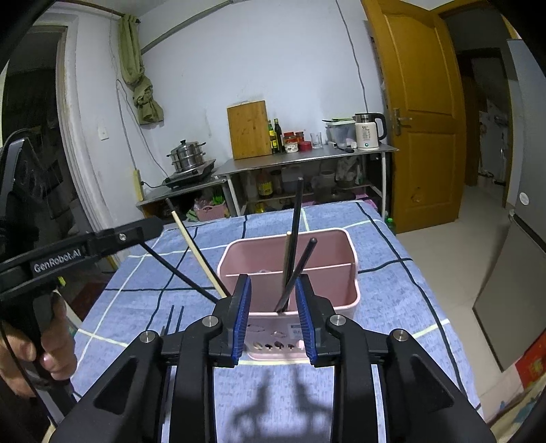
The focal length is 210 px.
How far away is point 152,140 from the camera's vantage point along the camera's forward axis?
151.1 centimetres

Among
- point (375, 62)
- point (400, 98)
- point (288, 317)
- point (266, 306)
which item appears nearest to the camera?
point (288, 317)

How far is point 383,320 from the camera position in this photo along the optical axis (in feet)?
0.836

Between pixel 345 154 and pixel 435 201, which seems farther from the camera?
pixel 435 201

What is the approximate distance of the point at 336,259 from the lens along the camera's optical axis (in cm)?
25.7

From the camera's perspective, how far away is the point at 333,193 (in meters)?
1.407

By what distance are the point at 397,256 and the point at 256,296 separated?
283 mm

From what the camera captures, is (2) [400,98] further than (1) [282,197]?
No

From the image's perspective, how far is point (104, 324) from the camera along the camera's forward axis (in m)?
0.329

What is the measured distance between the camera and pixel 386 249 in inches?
14.89

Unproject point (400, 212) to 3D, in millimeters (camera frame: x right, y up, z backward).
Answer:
(1004, 133, -1403)

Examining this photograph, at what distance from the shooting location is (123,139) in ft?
3.813

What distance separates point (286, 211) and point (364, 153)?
32.51 inches

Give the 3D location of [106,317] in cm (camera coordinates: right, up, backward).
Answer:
(-38.6, -20.8, -34.8)

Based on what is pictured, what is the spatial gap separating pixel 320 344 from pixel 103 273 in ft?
8.249

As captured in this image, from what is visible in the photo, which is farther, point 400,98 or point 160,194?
point 160,194

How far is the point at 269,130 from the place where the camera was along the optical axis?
4.812 ft

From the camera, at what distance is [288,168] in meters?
1.546

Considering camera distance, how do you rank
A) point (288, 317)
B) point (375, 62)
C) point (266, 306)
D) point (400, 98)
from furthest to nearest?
point (375, 62), point (400, 98), point (266, 306), point (288, 317)

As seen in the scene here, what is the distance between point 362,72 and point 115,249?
187.0 cm

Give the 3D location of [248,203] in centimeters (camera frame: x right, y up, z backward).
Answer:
(-17.7, 19.9, -162.1)

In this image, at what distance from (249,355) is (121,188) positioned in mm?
1431

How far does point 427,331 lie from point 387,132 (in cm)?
137.2
